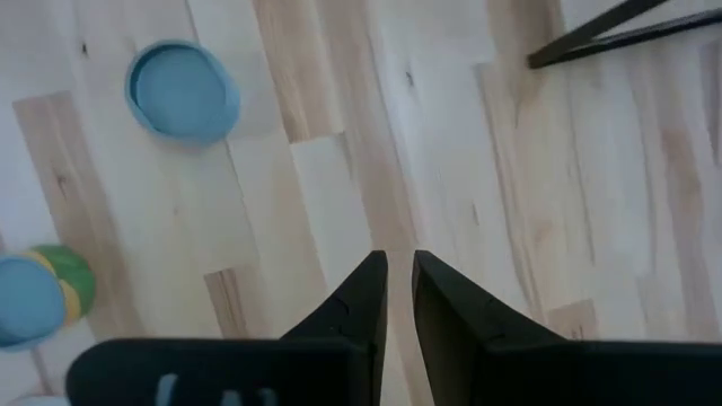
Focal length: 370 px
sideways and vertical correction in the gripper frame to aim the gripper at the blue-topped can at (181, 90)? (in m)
0.136 left, 0.042 up
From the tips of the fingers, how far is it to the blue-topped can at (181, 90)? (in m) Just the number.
0.212
